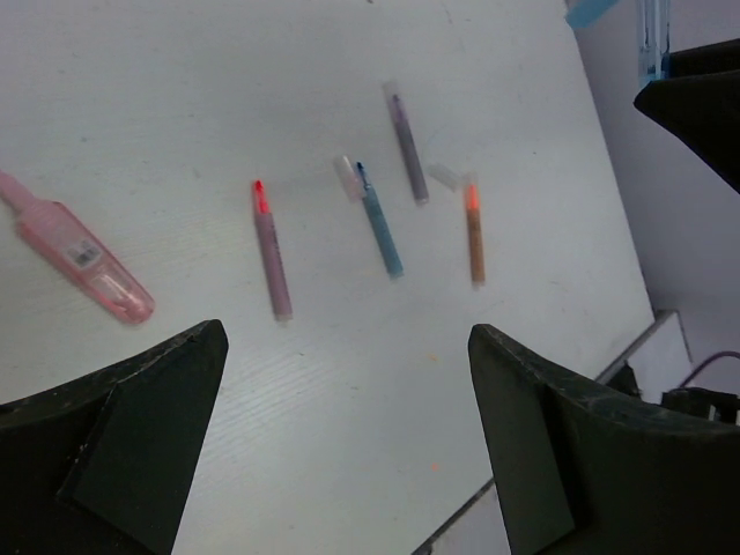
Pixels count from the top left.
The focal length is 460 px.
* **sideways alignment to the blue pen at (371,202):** 0.013 m right
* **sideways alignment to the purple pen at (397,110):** 0.037 m right
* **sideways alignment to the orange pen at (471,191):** 0.119 m right
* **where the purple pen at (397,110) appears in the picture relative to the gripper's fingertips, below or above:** above
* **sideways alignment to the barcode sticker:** 0.156 m left
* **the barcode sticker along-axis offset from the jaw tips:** 0.095 m
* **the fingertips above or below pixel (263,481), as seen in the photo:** above
